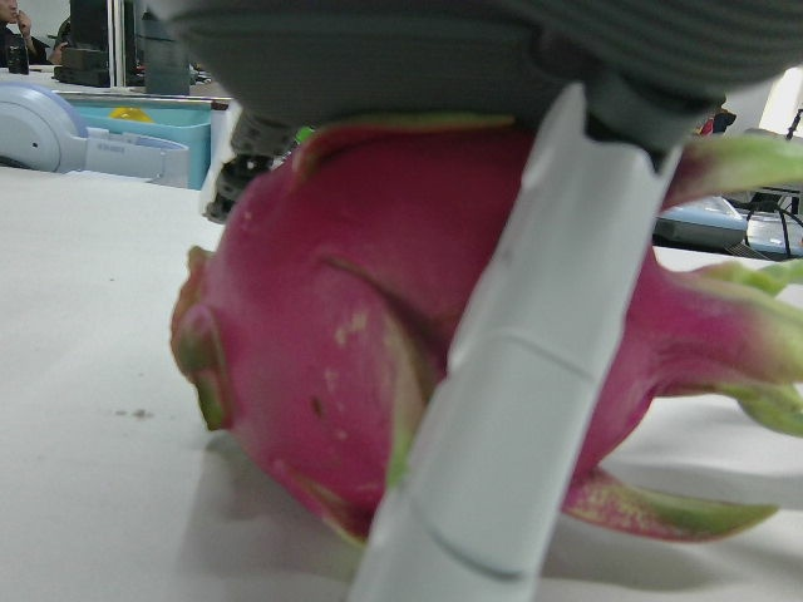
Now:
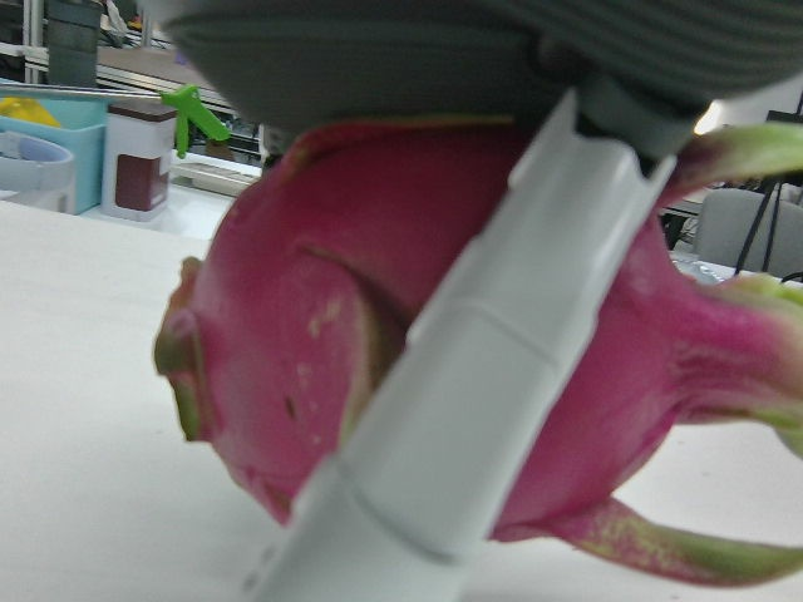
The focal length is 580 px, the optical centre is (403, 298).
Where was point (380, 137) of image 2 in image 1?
moved
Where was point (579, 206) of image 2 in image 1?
moved
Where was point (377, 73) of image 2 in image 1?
moved
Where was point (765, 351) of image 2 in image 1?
moved
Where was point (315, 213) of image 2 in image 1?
moved
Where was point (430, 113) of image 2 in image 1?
moved
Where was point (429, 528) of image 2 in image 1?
moved
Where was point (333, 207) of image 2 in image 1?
moved
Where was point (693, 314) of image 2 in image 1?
moved
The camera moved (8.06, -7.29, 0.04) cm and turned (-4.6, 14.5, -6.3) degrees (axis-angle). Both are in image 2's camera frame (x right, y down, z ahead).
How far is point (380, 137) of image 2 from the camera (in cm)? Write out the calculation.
Same point in image 1: it moved, so can't triangulate
Depth by eye ≈ 9.7 cm
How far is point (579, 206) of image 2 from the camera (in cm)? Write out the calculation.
Same point in image 1: it moved, so can't triangulate
Depth by eye ≈ 7.0 cm
